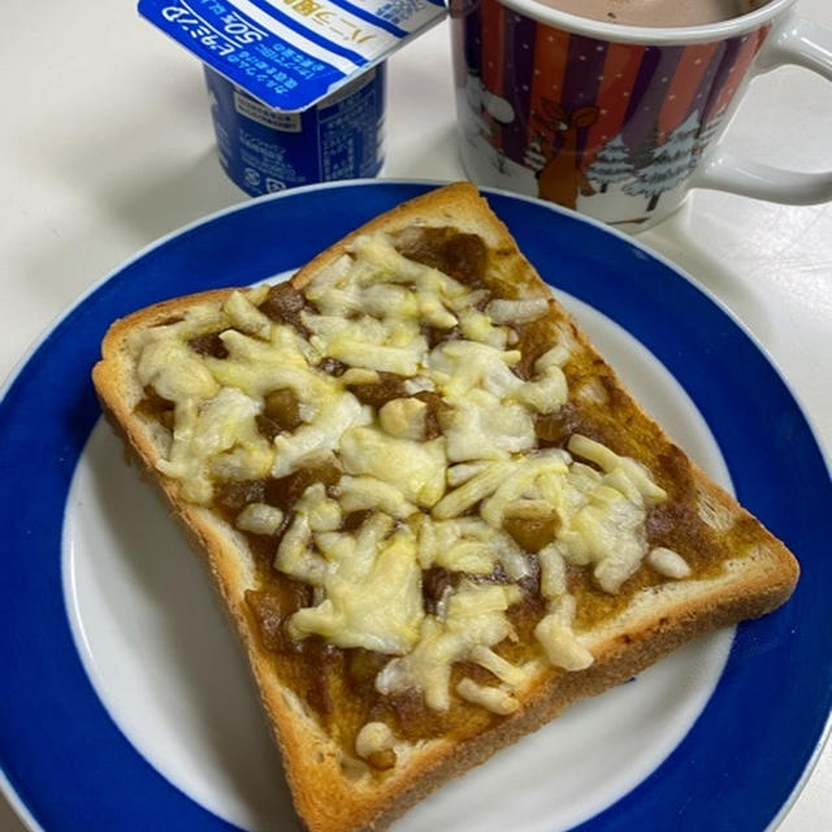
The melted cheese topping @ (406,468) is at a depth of 36 centimeters.
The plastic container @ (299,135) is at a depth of 41 centimeters.
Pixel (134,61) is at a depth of 48 centimeters.
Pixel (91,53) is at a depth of 49 centimeters.
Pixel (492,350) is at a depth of 38 centimeters.
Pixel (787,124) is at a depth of 48 centimeters.
